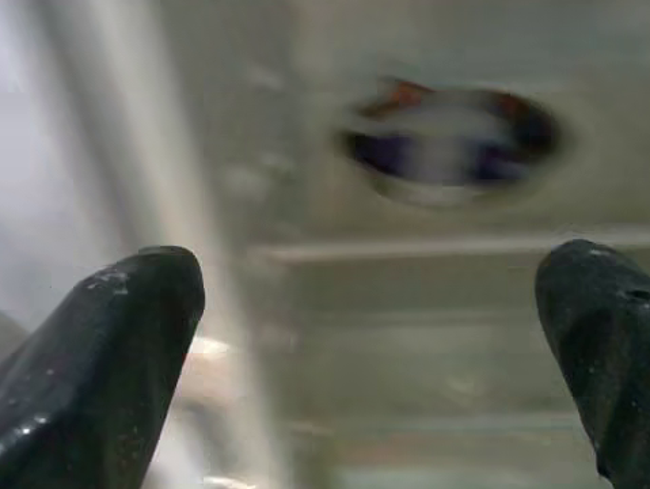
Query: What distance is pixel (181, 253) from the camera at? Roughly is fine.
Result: Around 10 cm.
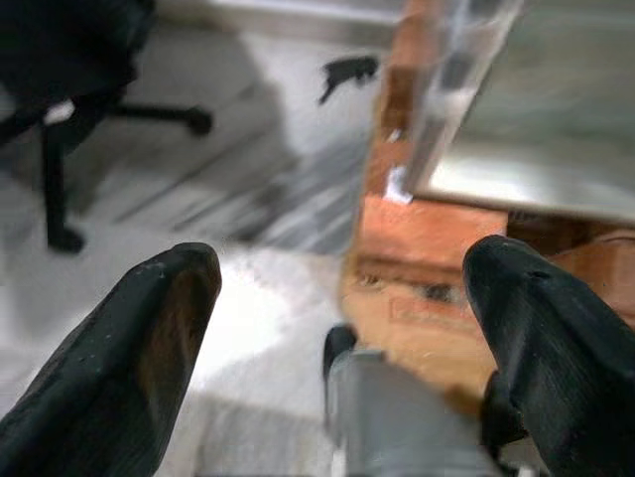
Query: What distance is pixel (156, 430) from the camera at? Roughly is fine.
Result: Around 7 cm.
